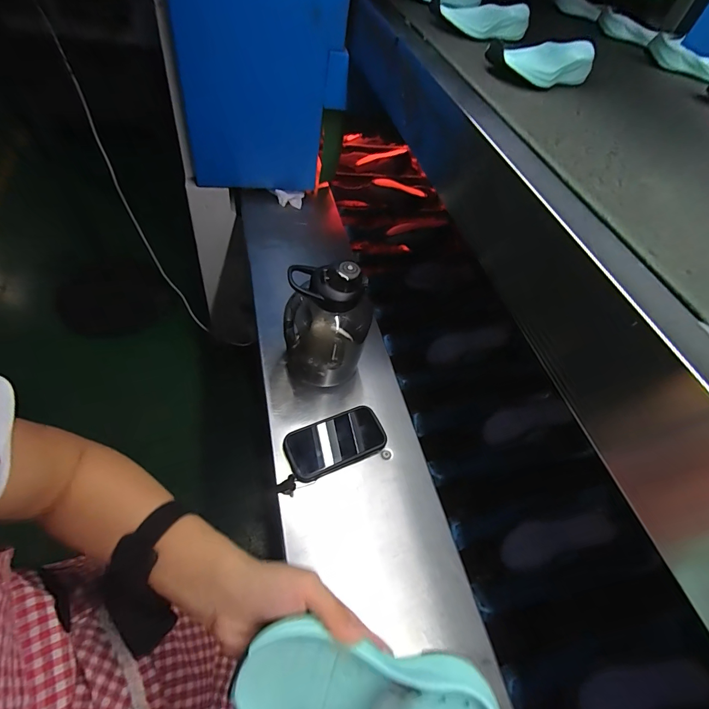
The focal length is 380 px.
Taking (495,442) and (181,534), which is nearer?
(181,534)

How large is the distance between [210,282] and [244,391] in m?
0.427

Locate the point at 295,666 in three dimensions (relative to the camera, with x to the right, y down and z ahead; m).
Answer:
(-0.041, 0.216, 0.262)

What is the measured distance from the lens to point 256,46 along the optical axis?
0.804 m

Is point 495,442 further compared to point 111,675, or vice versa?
point 495,442

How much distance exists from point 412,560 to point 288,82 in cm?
100.8

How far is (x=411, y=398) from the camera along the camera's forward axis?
0.747 metres

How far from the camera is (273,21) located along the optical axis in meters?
0.773

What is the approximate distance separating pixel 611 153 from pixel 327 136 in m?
0.704

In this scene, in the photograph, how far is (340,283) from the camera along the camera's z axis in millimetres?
529

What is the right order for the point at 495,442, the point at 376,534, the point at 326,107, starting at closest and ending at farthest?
the point at 376,534 < the point at 495,442 < the point at 326,107

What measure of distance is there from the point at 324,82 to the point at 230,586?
99.8 centimetres

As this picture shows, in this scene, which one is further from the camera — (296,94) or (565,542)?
(296,94)

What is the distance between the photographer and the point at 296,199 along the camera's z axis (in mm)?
992

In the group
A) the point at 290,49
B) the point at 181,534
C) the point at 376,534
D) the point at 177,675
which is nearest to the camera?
the point at 181,534

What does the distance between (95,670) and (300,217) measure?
88.0 centimetres

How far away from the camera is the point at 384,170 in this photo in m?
1.270

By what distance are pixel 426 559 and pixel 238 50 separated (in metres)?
1.021

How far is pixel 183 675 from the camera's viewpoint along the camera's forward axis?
36.0cm

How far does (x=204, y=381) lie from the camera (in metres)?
1.453

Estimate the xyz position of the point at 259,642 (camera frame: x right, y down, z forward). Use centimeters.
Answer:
(-6.3, 19.2, 25.2)

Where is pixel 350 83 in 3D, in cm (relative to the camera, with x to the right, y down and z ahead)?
(-0.8, -58.1, 82.0)

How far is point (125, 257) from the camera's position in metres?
1.954
